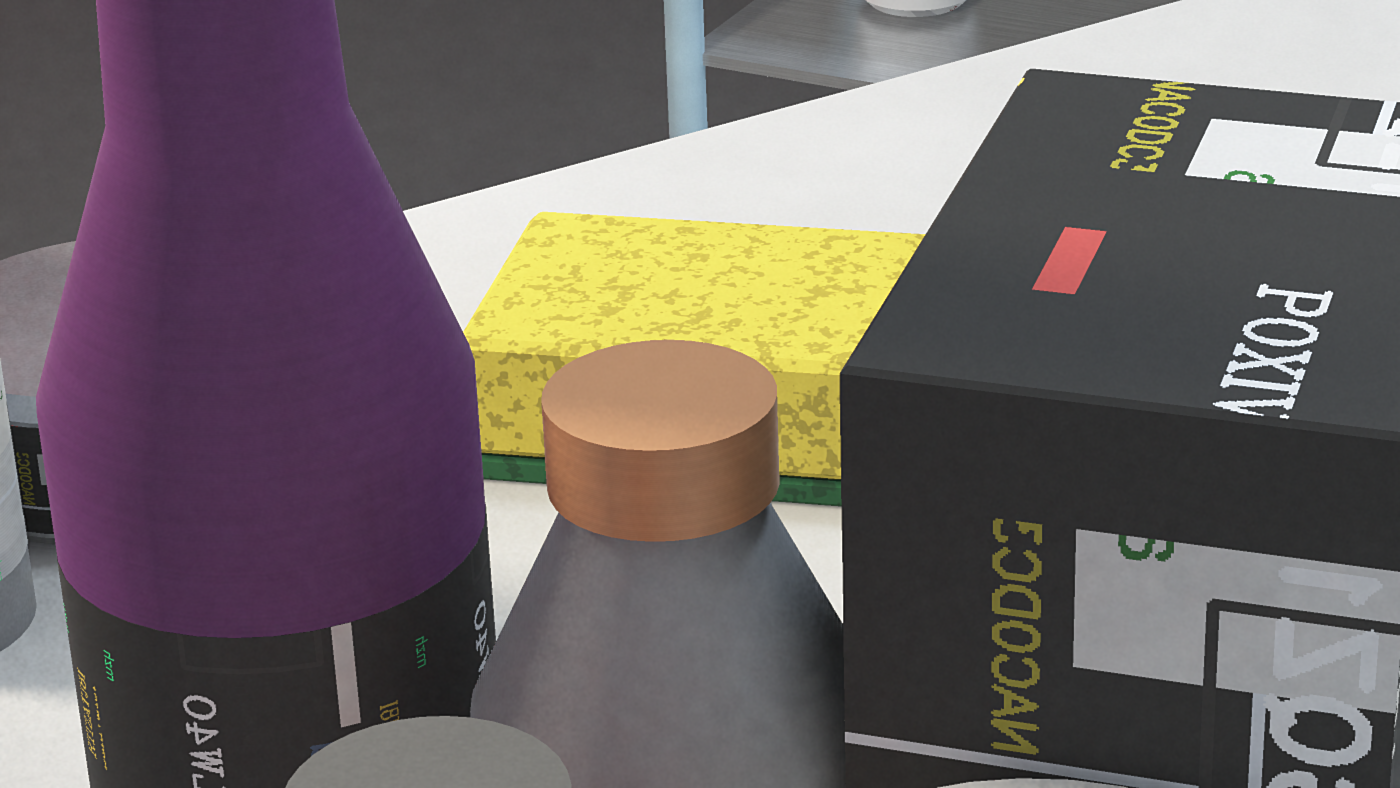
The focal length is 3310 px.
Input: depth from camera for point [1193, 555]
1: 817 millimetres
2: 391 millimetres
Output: 2
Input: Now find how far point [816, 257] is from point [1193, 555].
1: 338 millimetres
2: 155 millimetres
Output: 1
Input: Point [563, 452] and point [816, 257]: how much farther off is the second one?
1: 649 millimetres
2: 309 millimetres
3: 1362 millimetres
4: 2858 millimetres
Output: 2
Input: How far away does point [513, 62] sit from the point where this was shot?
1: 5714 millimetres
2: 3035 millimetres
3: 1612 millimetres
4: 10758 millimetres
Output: 2
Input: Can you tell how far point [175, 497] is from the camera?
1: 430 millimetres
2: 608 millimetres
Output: 1
